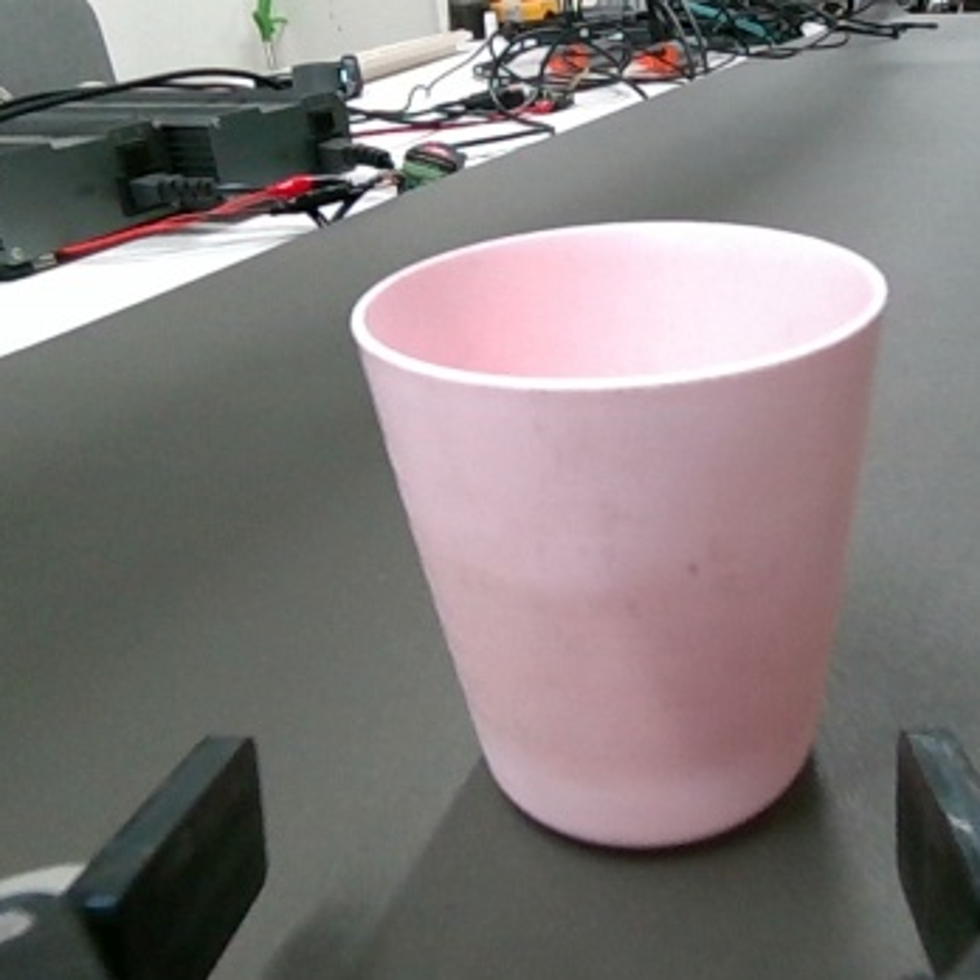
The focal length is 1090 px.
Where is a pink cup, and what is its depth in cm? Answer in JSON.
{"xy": [623, 409], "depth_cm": 12.6}
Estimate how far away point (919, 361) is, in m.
0.350
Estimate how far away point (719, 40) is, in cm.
133.2
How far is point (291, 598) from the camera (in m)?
0.241
